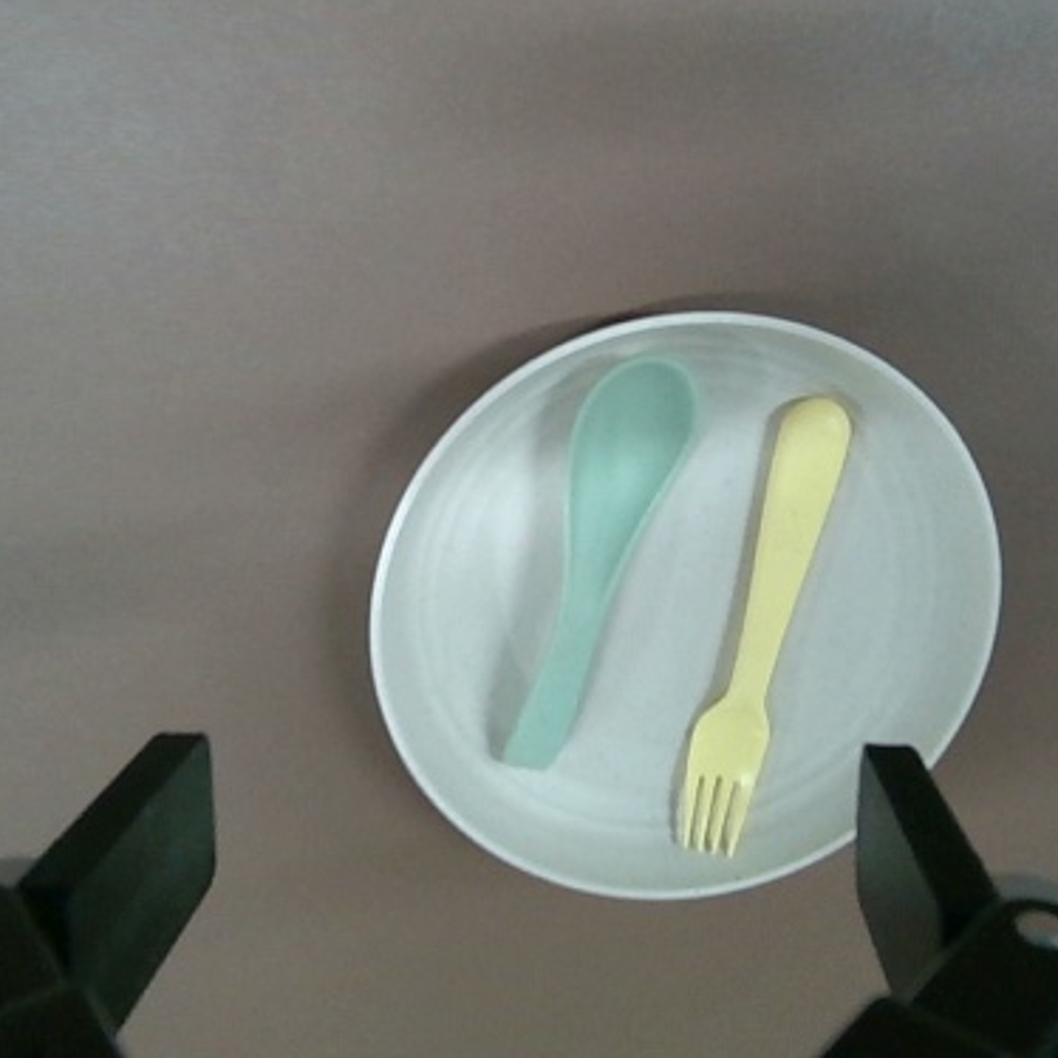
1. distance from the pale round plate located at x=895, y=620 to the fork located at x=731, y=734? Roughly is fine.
About 7 cm.
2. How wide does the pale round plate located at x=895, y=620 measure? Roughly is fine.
About 20 cm.
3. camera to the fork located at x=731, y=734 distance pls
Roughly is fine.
About 37 cm.
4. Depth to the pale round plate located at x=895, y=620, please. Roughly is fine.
About 37 cm.
